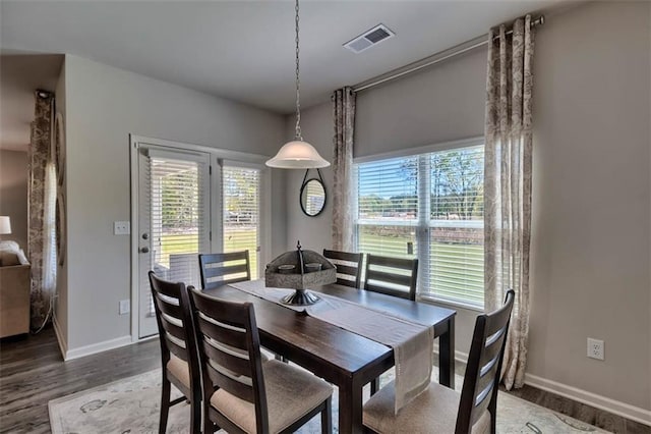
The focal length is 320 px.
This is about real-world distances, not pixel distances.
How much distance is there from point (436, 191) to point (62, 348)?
12.7ft

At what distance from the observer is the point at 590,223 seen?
2152mm

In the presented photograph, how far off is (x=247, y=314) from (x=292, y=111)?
379 centimetres

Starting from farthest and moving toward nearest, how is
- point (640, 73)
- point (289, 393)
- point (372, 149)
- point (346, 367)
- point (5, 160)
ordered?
point (5, 160) > point (372, 149) > point (640, 73) > point (289, 393) > point (346, 367)

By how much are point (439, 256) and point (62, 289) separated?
377 cm

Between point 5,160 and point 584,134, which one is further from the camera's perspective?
point 5,160

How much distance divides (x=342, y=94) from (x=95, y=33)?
2325 millimetres

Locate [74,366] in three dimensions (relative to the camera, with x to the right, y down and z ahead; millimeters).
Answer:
(-2156, 1281, 2725)

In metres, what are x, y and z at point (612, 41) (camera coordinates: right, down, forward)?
(1.89, -1.15, 2.08)

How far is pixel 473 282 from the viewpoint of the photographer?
2.77m

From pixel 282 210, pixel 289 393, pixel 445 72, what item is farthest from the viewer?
pixel 282 210

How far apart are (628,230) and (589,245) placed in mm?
217

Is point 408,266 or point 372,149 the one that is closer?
point 408,266

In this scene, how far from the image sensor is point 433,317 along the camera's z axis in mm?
1701

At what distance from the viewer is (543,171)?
7.68 ft

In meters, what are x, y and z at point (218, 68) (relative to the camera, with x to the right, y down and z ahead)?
(-1.06, -1.46, 3.13)

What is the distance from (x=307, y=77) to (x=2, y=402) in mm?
3622

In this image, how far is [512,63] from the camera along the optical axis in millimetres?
2408

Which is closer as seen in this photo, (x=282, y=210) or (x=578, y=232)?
(x=578, y=232)

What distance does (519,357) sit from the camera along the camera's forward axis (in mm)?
2375

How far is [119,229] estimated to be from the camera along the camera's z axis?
10.3ft

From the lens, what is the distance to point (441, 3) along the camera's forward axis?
2168mm

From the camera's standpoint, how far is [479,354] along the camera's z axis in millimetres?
1068
